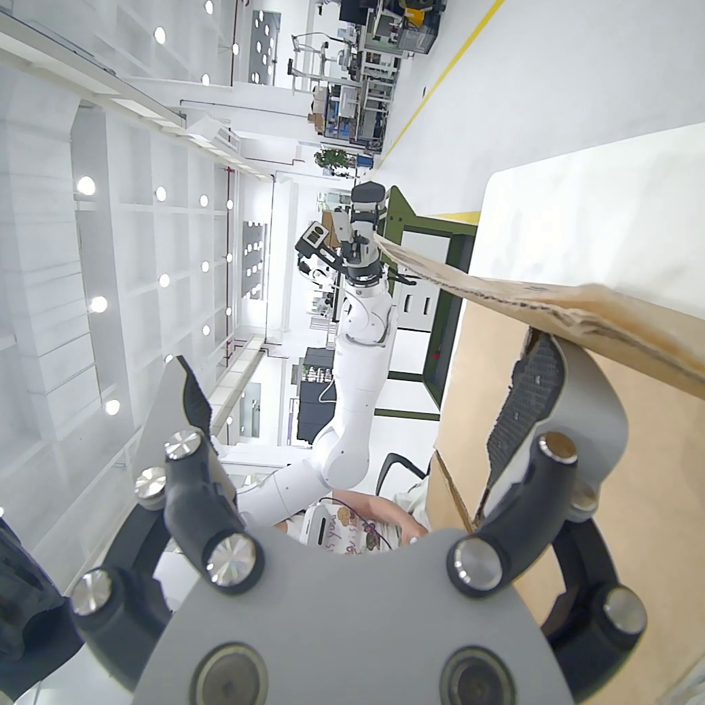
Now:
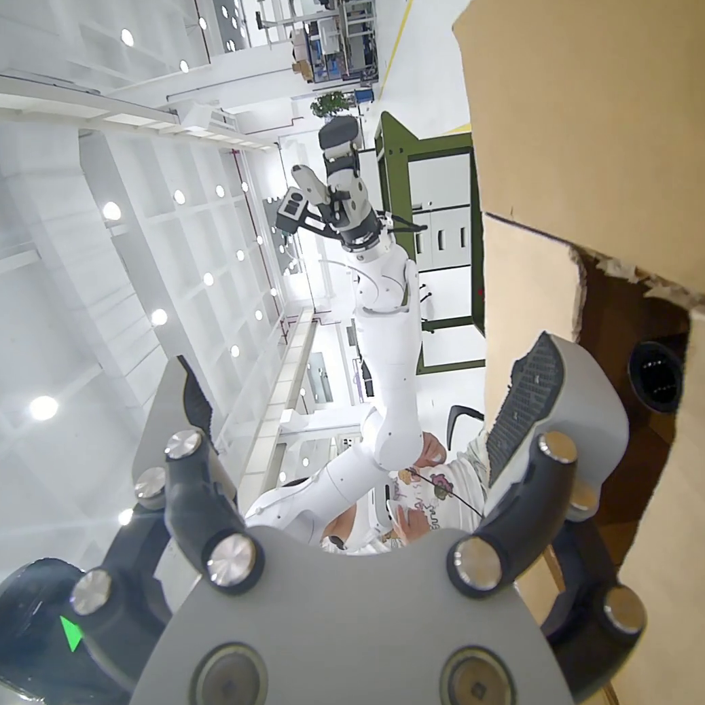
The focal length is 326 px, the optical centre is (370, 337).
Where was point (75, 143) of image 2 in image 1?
[72, 111]
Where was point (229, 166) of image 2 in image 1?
[220, 181]
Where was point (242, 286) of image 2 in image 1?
[197, 297]
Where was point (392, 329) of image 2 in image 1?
[368, 358]
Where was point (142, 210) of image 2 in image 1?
[117, 195]
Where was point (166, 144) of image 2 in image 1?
[164, 141]
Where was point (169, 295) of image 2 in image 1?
[117, 285]
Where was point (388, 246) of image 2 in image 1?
[383, 289]
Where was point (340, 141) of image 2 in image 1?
[369, 200]
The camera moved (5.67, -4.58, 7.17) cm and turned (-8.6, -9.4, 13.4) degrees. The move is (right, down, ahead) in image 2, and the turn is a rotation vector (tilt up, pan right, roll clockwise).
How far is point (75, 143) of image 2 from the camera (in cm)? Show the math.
In image 1: (72, 111)
Lens distortion: too large to triangulate
Estimated depth ≈ 398.9 cm
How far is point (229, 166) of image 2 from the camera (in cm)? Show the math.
In image 1: (220, 181)
Lens distortion: small
With the camera's turn undone = (220, 181) rotated by (8.6, 9.4, -13.4) degrees = (235, 165)
Parallax in x = 235 − 229 = 6 px, too small to triangulate
Estimated depth ≈ 679.1 cm
